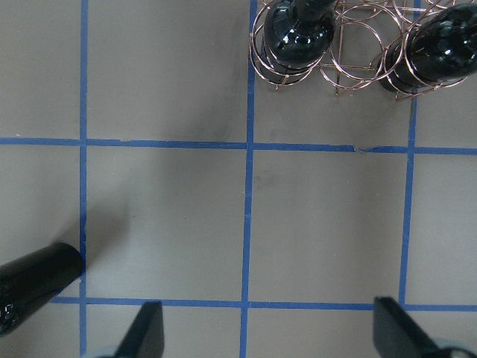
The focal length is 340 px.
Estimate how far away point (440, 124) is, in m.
0.504
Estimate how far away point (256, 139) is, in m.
0.504
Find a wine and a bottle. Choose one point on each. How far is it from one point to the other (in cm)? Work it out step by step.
Wine: at (299, 26), depth ≈ 31.3 cm
Bottle: at (441, 48), depth ≈ 34.0 cm
Offset across the image ≈ 14.6 cm
Depth offset = 34.0 - 31.3 = 2.7 cm
Total distance = sqrt(offset across the image^2 + depth offset^2) = sqrt(14.6^2 + 2.7^2) = 14.8 cm
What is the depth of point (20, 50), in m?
0.493
